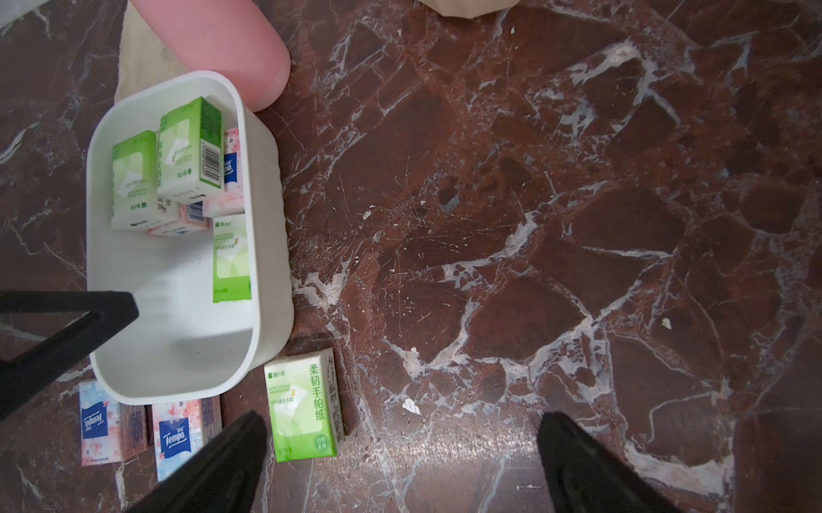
- After spinning the image half a turn, is the barcode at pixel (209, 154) on the left-hand side?
- no
- If the barcode were pushed to the left in the image, would it end up nearer the photo's centre?
- no
